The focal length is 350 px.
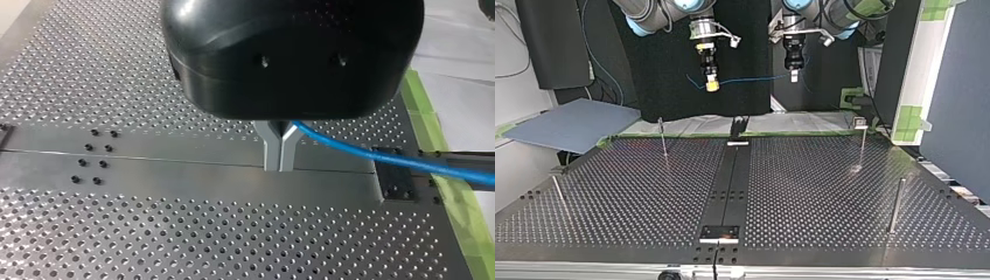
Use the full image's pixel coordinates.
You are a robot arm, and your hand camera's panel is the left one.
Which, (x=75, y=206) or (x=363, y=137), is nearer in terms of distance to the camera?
(x=75, y=206)

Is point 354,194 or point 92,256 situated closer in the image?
point 92,256

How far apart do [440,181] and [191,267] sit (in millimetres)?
394

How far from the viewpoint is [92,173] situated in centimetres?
51.9

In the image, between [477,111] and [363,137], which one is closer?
[363,137]

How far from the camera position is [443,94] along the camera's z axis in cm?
68.3

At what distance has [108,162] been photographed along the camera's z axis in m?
0.533

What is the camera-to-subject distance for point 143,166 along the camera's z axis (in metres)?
0.533

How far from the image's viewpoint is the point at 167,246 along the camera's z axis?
45.7 centimetres

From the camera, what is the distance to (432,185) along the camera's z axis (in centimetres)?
54.7

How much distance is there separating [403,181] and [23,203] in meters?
0.544

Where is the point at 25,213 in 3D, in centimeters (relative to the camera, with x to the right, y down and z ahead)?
(-30.2, 8.2, 47.4)

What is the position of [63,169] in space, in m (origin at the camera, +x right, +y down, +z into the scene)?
(-0.274, 0.027, 0.520)

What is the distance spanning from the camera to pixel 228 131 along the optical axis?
589mm

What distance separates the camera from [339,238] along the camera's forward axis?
1.576 feet

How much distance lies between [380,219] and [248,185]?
194 millimetres

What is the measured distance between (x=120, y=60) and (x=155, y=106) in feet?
0.481
